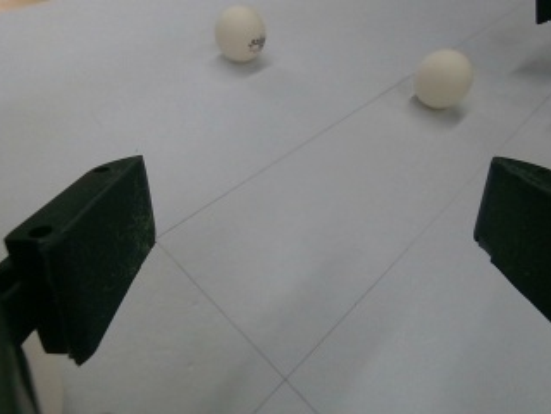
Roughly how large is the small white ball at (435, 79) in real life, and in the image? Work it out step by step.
Physical size ~ 3.9 cm
Endpoints: (414, 79), (472, 79)
Apparent size = 472 - 414 = 58 px
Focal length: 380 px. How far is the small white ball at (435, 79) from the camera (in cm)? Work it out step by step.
Distance = focal length * physical size / apparent size = 380 * 3.9 / 58 = 25.6 cm
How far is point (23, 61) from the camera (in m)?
0.279
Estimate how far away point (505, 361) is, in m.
0.160
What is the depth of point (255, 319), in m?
0.162
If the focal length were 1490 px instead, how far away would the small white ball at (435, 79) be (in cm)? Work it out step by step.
Distance = focal length * physical size / apparent size = 1490 * 3.9 / 58 = 100.2 cm
